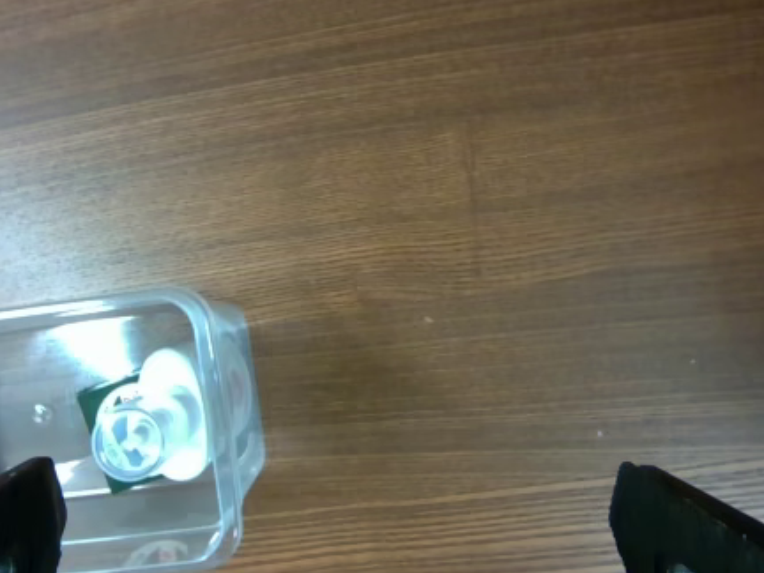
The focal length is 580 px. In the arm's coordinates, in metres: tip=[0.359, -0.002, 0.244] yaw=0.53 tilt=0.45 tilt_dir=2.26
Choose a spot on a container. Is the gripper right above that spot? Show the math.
Container: at (36, 352)
Spot straight below the gripper: (386, 342)
Gap right in the picture ≈ -0.230 m
Gap up in the picture ≈ -0.011 m
Picture right, in the arm's axes = (cos(yaw), sin(yaw)) = (cos(0.53), sin(0.53)) = (0.863, 0.506)
Picture up, in the arm's axes = (-sin(yaw), cos(yaw)) = (-0.506, 0.863)
Move = gap right * picture right + gap up * picture up = -0.230 * (0.863, 0.506) + (-0.011) * (-0.506, 0.863) = (-0.193, -0.126) m
Target = tip + move = (0.359, -0.002) + (-0.193, -0.126) = (0.166, -0.128) m
Distance to move = sqrt((-0.193)^2 + (-0.126)^2) = 0.230 m
Lined up (within 0.02 m)? 0.230 >= 0.02, so no
